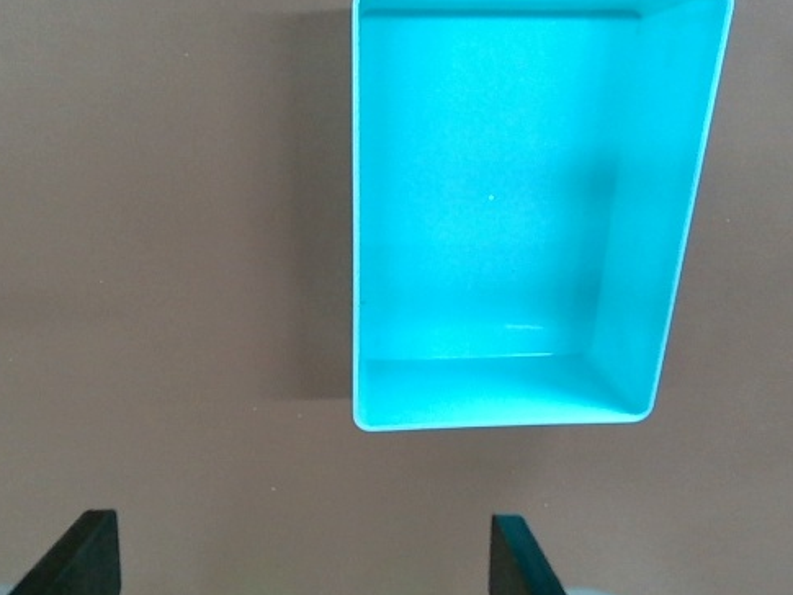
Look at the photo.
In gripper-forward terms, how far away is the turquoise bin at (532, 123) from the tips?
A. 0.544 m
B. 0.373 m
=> B
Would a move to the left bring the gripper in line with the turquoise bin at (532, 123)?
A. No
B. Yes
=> A
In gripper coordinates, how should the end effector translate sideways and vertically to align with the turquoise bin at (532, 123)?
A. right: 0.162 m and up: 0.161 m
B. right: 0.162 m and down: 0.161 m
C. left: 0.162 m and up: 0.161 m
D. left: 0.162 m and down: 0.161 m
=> A
